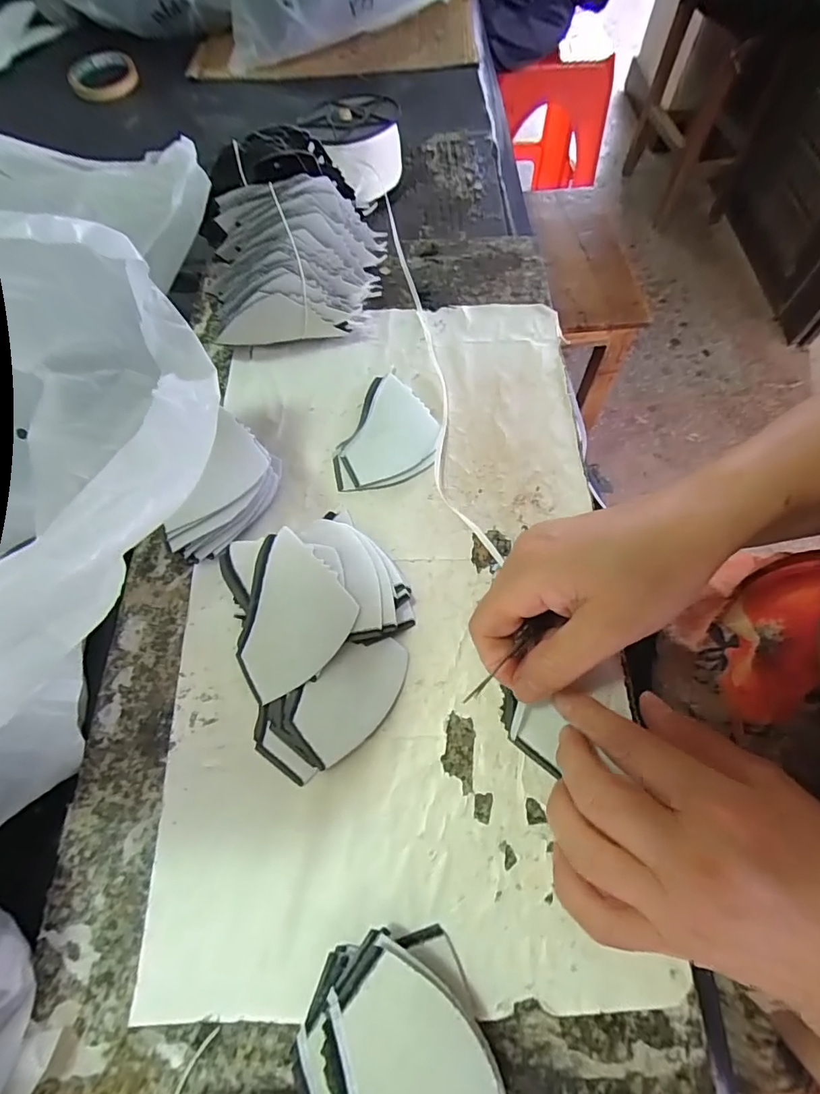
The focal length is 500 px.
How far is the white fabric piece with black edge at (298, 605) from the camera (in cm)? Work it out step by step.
Opposite edges: (239, 664), (334, 572)
True size ≈ 7.4 cm
Size in the image = √((334 - 239)² + (664 - 572)²) = 132 px
Distance from the camera = focal length · true size / size in the image = 500 · 7.4 / 132 = 28.0 cm
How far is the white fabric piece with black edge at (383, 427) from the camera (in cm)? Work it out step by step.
Opposite edges: (389, 372), (389, 487)
True size ≈ 8.0 cm
Size in the image = 487 - 372 = 115 px
Distance from the camera = focal length · true size / size in the image = 500 · 8.0 / 115 = 34.8 cm
